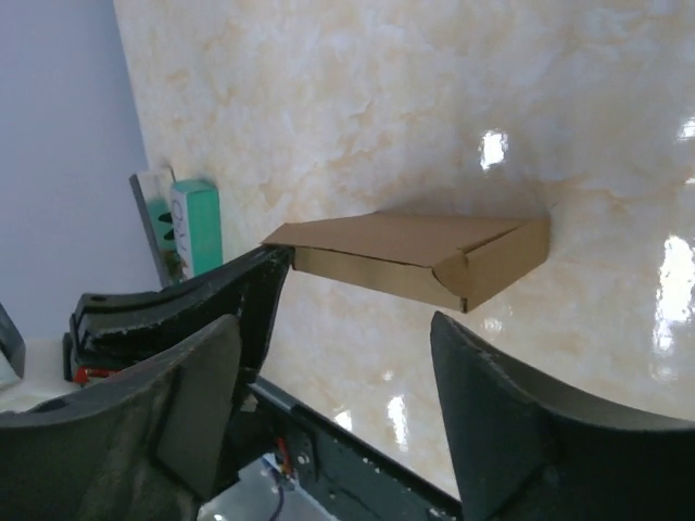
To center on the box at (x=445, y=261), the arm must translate right.
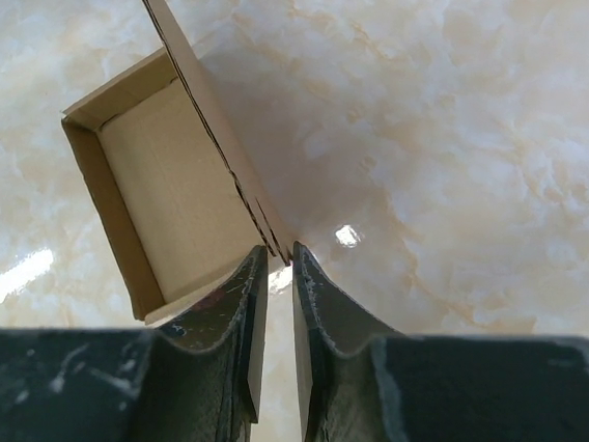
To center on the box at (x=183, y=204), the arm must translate left.
